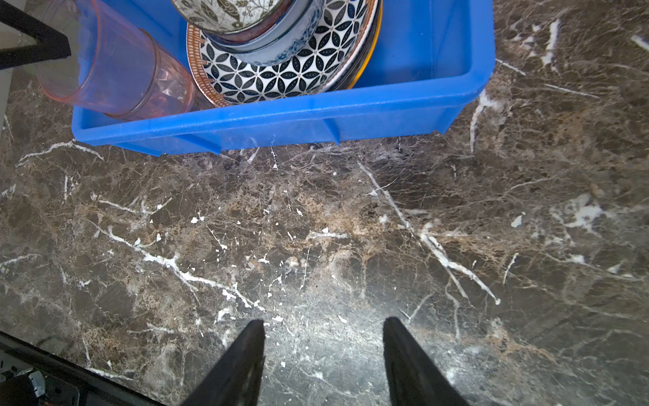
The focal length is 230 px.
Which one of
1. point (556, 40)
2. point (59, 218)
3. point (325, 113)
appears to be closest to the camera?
point (325, 113)

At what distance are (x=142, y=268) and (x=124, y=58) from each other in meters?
0.253

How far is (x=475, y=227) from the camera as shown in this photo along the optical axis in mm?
206

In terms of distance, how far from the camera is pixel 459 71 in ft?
0.488

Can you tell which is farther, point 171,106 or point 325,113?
point 171,106

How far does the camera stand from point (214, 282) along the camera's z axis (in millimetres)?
279

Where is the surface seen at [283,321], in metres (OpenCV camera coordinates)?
(-0.045, 0.123, 0.249)

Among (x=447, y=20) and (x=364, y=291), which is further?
(x=364, y=291)

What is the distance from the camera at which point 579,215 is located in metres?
0.186

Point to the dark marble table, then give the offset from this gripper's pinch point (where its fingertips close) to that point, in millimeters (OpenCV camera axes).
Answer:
(316, 228), offset (-8, -22, 154)

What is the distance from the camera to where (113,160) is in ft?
1.142

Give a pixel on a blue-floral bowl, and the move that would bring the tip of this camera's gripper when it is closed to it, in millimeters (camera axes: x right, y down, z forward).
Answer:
[281,46], offset (-34, -168, 90)

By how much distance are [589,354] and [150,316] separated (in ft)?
1.504

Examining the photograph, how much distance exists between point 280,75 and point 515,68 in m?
0.224

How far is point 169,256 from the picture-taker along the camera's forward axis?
0.991 feet

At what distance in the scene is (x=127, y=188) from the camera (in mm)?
334

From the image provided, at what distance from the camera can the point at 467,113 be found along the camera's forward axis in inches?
8.51

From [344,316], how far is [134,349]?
0.977 ft

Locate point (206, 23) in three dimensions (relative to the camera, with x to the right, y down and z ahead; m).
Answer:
(-0.091, -0.129, 0.175)
